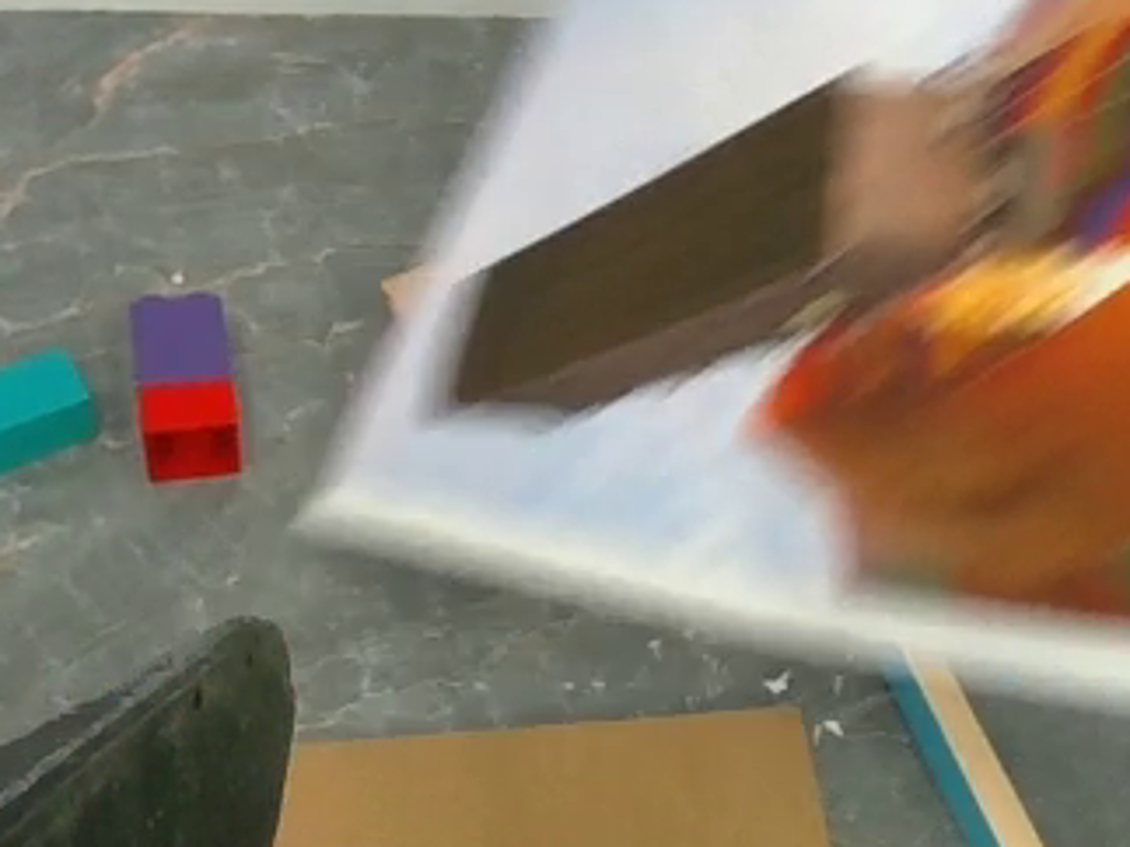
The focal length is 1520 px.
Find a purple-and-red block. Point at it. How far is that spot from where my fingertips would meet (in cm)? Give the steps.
Where the fingertips would meet: pixel (721, 653), depth ≈ 14.9 cm
Purple-and-red block: pixel (176, 320), depth ≈ 53.2 cm
Forward = object depth - fingertip depth = 53.2 - 14.9 = 38.3 cm
Right of the fingertips ≈ -19.7 cm
Down from the fingertips ≈ -6.9 cm
Total distance = √(forward² + right² + down²) = √(38.3² + (-19.7)² + (-6.9)²) = 43.6 cm
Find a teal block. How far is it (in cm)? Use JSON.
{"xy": [12, 414], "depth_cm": 50.6}
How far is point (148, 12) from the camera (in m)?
0.656
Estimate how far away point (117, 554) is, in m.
0.512
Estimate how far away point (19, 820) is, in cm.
9.4
